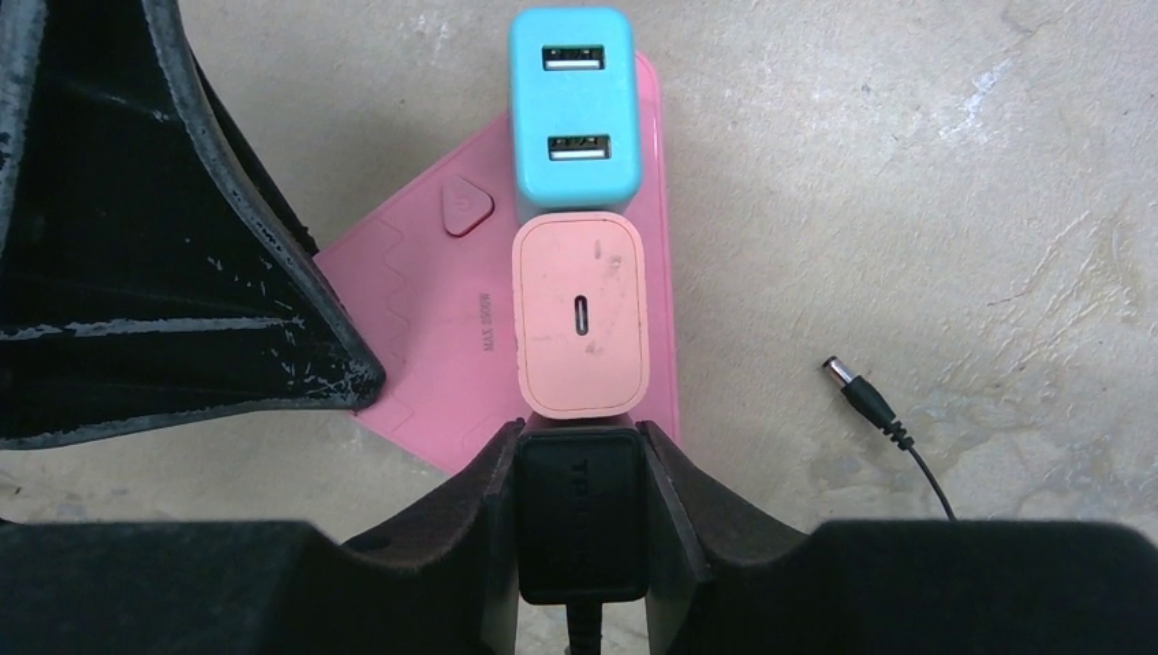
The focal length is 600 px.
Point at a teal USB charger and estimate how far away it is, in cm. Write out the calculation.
Location: (572, 44)
Opposite edges: (511, 117), (637, 108)
Span in the image = sqrt((637 - 511)^2 + (117 - 108)^2) = 126 px
Actual span: about 2.5 cm
Distance from the camera = focal length * actual span / span in the image = 600 * 2.5 / 126 = 11.9 cm
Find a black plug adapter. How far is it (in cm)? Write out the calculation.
Location: (581, 498)
Opposite edges: (578, 427), (584, 602)
Span in the image = sqrt((584 - 578)^2 + (602 - 427)^2) = 175 px
Actual span: about 3.5 cm
Distance from the camera = focal length * actual span / span in the image = 600 * 3.5 / 175 = 12.0 cm
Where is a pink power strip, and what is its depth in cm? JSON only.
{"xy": [415, 266], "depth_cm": 15.9}
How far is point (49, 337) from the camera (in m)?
0.101
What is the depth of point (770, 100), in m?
0.190
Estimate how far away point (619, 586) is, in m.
0.119
